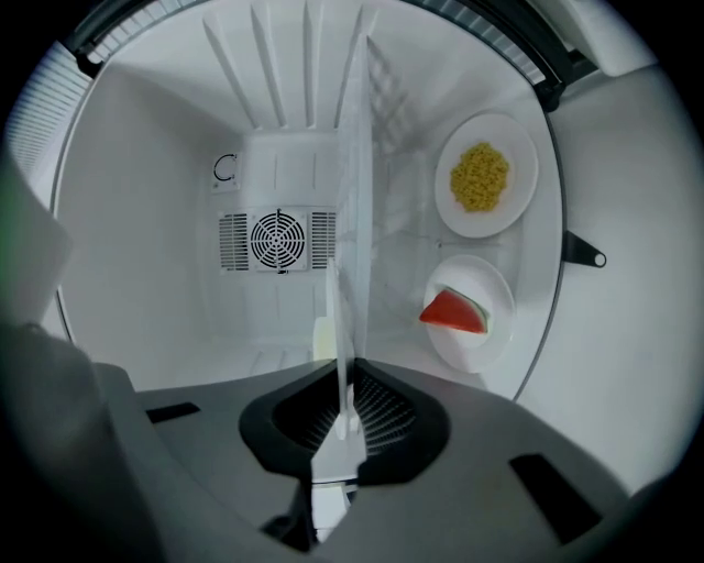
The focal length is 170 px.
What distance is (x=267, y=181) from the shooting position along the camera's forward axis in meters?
0.214

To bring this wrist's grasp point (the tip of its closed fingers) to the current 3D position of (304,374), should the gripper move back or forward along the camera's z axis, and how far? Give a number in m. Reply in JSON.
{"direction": "back", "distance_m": 0.027}

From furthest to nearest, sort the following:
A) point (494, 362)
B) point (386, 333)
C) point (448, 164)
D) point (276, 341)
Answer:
point (386, 333) > point (276, 341) > point (448, 164) > point (494, 362)

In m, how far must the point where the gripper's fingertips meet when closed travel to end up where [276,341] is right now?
0.204

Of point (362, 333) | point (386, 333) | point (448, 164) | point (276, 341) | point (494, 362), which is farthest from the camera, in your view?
point (386, 333)

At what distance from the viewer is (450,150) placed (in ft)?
0.595

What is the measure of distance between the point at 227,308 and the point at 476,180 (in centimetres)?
40.0

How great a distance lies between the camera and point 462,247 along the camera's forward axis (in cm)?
20.5

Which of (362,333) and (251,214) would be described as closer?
(362,333)

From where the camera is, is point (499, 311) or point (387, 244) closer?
point (499, 311)

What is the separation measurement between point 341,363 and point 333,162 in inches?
10.51

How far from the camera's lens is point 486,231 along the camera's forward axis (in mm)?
151

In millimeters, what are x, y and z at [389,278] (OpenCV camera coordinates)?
(67, -1, 284)

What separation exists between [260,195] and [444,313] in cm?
30.0

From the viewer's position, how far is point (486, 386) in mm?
147

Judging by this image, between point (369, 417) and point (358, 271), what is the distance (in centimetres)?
9.1

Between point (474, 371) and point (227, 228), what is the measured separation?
40.6 cm

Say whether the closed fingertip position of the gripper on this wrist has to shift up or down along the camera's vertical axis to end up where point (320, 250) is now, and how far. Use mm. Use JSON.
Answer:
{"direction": "up", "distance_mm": 98}

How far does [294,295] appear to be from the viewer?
0.257 meters

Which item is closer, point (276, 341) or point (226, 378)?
point (226, 378)

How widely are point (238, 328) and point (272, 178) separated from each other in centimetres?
25.1

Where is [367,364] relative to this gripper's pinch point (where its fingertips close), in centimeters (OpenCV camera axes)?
(1.7, -0.1, -1.1)

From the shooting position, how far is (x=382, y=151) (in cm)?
23.6

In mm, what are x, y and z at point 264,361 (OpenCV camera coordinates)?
(-131, 123, 219)

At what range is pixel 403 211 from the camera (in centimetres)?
26.4

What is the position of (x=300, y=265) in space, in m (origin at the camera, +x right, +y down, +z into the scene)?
(-0.076, -0.021, 0.244)

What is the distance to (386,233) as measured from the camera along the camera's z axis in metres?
0.268
